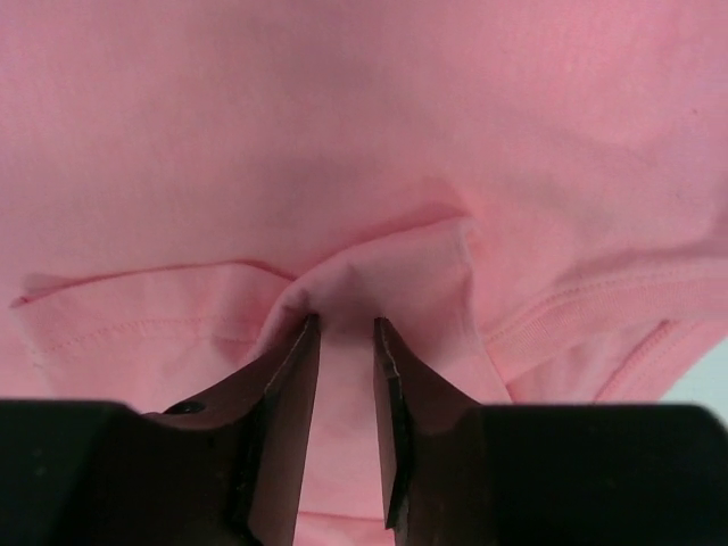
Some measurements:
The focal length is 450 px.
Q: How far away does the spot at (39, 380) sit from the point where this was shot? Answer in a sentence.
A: The z-distance from the camera to the spot at (39, 380) is 7 inches.
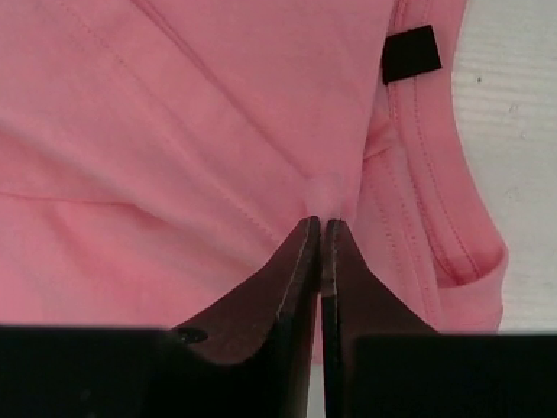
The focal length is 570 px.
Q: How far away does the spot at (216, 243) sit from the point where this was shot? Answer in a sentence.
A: The z-distance from the camera to the spot at (216, 243) is 8 inches.
